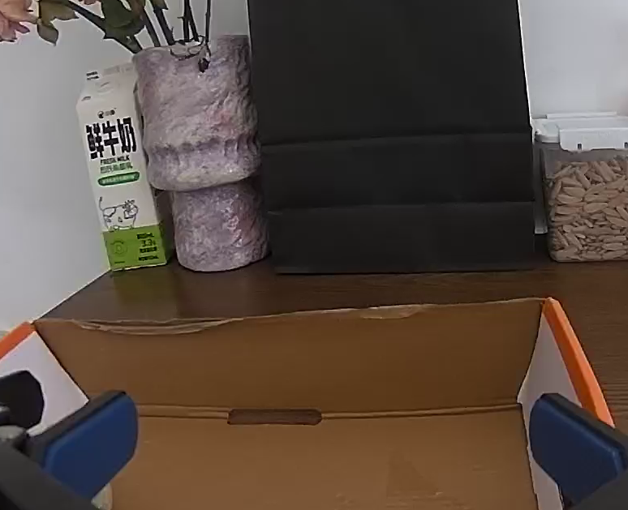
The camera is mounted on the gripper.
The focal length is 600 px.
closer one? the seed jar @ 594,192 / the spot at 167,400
The spot at 167,400

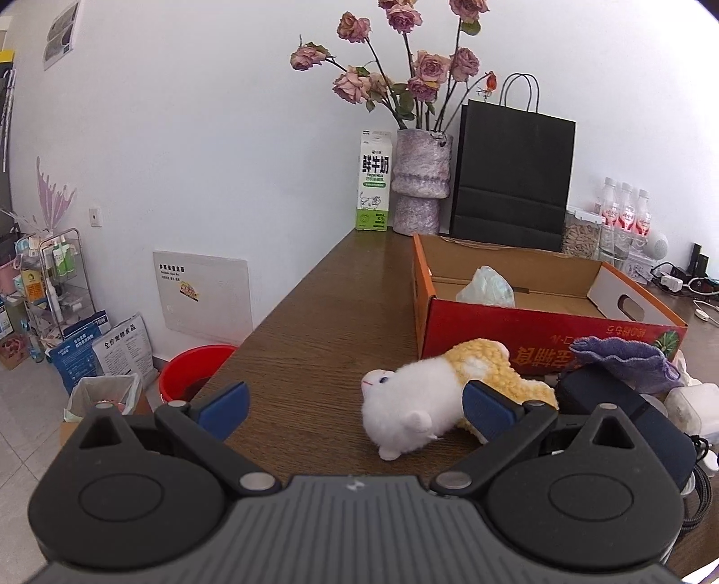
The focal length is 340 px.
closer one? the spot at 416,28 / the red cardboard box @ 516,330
The red cardboard box @ 516,330

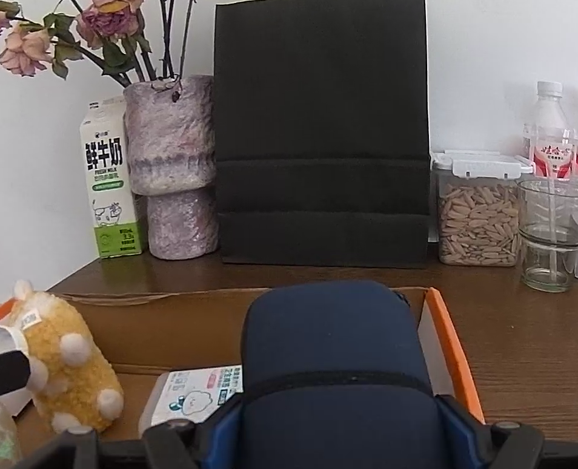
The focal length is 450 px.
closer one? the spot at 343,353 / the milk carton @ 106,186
The spot at 343,353

